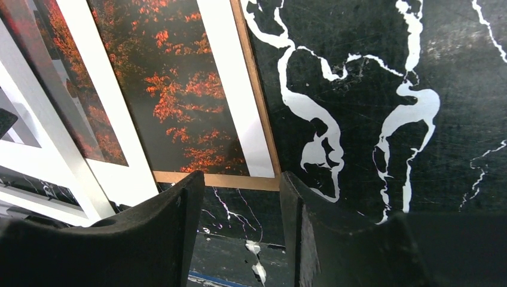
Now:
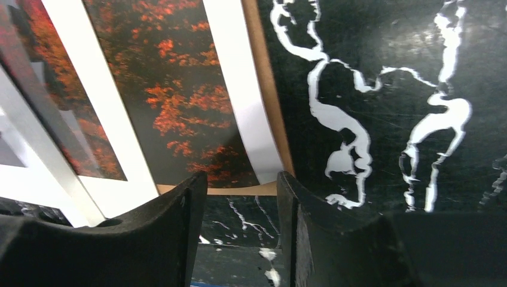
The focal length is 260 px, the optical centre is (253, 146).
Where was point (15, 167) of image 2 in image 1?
[33, 148]
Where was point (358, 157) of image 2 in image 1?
[331, 149]
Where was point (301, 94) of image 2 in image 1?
[272, 82]
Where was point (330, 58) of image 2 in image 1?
[297, 45]
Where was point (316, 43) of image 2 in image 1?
[283, 30]
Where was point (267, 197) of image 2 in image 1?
[247, 187]
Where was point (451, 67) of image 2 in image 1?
[417, 55]
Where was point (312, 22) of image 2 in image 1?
[278, 8]
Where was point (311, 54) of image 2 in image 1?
[278, 41]
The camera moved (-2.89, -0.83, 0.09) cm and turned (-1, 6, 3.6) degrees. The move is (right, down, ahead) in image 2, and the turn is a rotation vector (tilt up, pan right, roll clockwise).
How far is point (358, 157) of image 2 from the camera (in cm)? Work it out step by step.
Match in image 1: (331, 149)
Lens distortion: small
With the camera's turn undone = (331, 149) rotated by (1, -6, -3.6) degrees = (302, 141)
Disparity in x = 302 - 358 = -56 px
Pixels from centre = 302 - 253 = 49 px
Depth = (focal length * move right - pixels from centre * move ahead) / disparity = (260 * (-2.89) - 49 * 0.09) / (-56) = (-751.4 - 4.41) / (-56) = -755.81 / (-56) = 13.5 cm
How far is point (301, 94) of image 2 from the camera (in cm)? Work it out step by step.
Match in image 1: (272, 82)
Lens distortion: small
With the camera's turn undone = (272, 82) rotated by (1, -6, -3.6) degrees = (241, 77)
Disparity in x = 241 - 301 = -60 px
Pixels from centre = 241 - 253 = -12 px
Depth = (focal length * move right - pixels from centre * move ahead) / disparity = (260 * (-2.89) - (-12) * 0.09) / (-60) = (-751.4 - (-1.08)) / (-60) = -750.32 / (-60) = 12.5 cm
